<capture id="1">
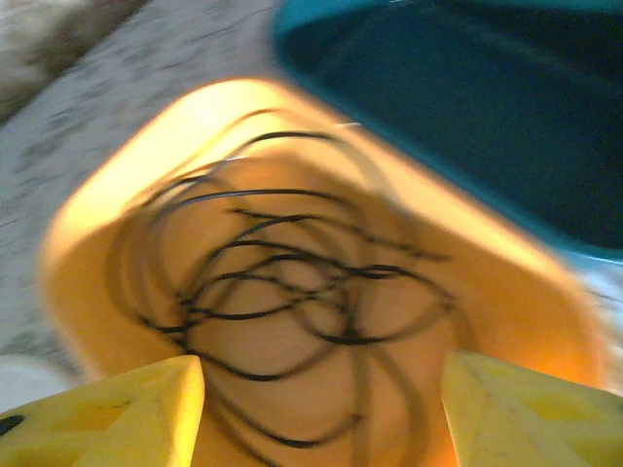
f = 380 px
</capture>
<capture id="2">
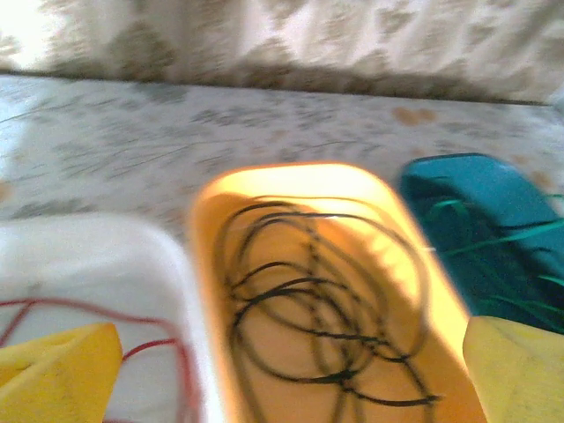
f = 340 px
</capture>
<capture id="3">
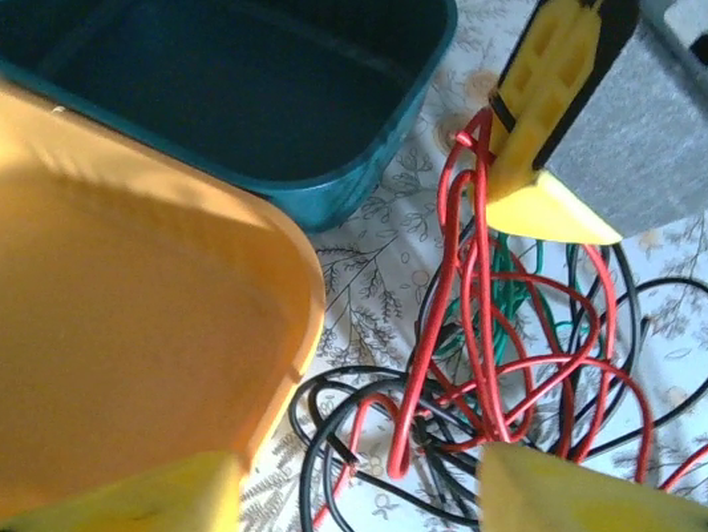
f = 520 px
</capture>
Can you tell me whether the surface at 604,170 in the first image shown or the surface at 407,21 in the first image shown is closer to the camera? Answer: surface at 604,170 in the first image shown
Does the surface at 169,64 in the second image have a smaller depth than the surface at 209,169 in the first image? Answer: No.
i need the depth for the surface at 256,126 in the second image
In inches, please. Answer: 14.8
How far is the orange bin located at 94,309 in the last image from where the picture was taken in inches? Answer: 10.0
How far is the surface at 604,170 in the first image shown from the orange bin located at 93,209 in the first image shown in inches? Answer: 11.7
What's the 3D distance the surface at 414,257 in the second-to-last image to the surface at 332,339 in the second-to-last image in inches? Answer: 3.5
